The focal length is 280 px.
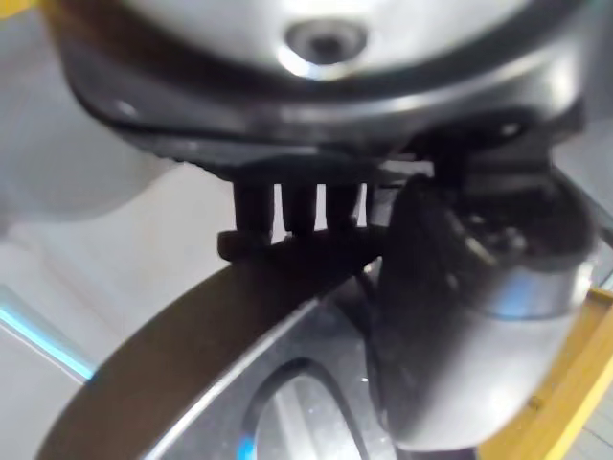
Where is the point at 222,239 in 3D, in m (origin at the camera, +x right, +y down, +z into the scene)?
(-0.041, -0.003, 0.121)

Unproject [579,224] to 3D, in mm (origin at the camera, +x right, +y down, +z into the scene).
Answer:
(41, -4, 45)

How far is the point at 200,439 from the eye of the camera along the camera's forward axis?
0.068m

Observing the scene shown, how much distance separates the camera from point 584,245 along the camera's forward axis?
0.042 m

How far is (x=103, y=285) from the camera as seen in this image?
0.563m

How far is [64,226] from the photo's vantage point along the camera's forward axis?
0.547m

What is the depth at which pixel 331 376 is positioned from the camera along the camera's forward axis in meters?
0.086

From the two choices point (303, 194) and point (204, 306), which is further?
point (303, 194)

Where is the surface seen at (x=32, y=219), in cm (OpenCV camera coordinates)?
(-54.2, -5.2, 52.9)

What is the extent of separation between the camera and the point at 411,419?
65 millimetres

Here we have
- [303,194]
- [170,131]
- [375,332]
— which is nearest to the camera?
[170,131]

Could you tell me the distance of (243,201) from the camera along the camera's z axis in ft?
0.399

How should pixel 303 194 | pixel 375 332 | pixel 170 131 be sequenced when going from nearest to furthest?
pixel 170 131 → pixel 375 332 → pixel 303 194

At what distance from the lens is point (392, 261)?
6.4 centimetres

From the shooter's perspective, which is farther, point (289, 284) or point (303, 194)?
point (303, 194)

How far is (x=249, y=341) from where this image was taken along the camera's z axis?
68mm

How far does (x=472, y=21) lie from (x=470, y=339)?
4.9cm

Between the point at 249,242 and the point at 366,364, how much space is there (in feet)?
0.224

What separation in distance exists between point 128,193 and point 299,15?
26.54 inches

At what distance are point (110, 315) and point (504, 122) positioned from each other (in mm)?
702

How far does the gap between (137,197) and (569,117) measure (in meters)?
0.689

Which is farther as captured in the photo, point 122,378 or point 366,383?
point 366,383

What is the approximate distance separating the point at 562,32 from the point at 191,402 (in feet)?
0.295
